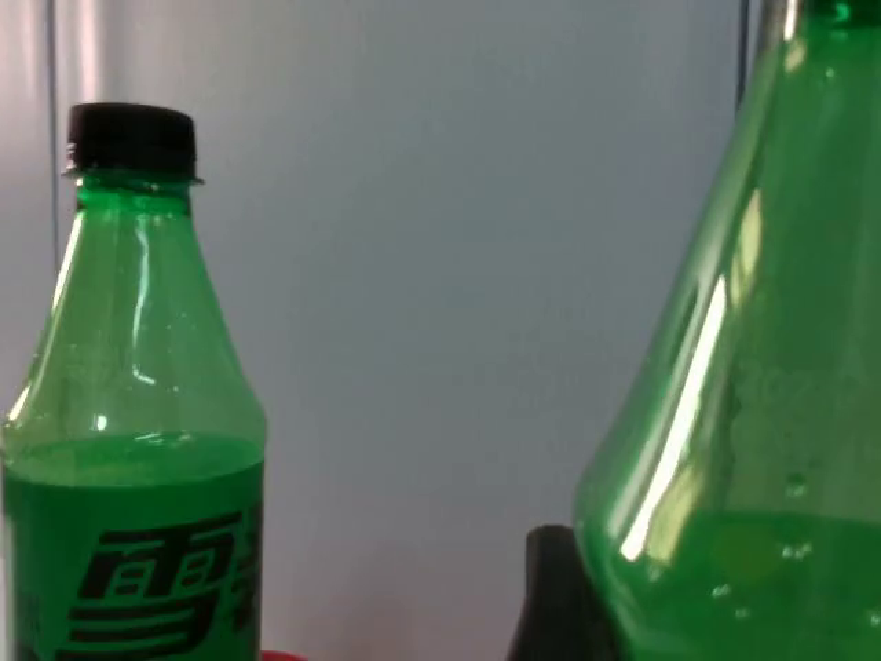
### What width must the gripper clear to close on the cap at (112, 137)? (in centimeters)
1.6

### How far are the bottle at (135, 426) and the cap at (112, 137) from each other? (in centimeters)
6.6

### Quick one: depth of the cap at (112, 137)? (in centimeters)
19.4

